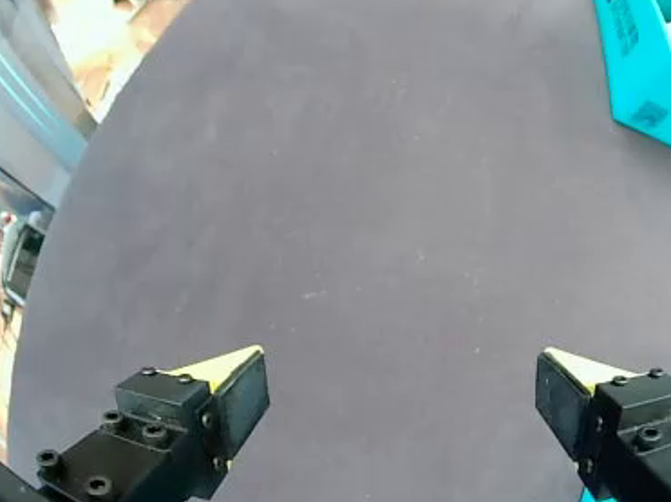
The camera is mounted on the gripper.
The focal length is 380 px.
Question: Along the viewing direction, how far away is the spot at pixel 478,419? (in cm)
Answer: 29.9 cm

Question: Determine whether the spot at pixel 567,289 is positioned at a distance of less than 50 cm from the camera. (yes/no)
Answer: yes

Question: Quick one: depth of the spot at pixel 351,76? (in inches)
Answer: 16.0 in

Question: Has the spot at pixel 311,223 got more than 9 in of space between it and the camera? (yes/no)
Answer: yes

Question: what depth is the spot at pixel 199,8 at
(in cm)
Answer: 46.4 cm

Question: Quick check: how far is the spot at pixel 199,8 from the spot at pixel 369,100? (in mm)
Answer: 325 mm

